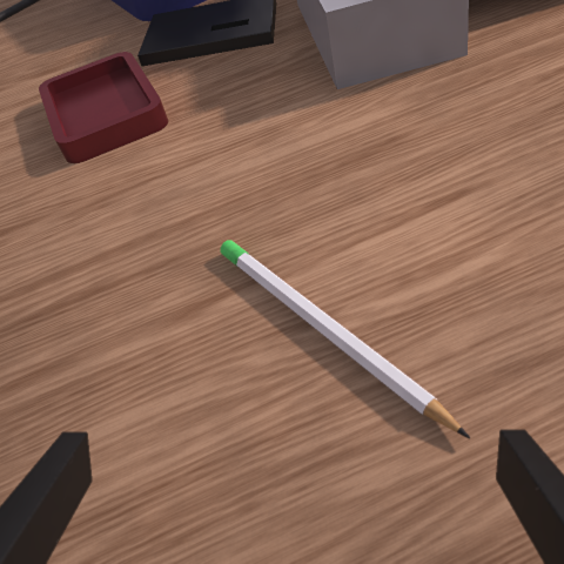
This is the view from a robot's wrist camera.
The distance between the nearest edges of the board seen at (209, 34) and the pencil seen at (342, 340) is 185 millimetres.
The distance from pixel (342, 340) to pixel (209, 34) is 266 millimetres.
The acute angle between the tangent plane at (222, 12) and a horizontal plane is 0 degrees.
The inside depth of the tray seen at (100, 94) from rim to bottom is 8 millimetres.
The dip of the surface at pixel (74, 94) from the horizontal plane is 1 degree.
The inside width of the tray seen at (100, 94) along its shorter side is 50 millimetres.
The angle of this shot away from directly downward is 45 degrees.
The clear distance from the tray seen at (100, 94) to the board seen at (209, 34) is 6 millimetres.
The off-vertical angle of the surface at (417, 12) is 0 degrees.
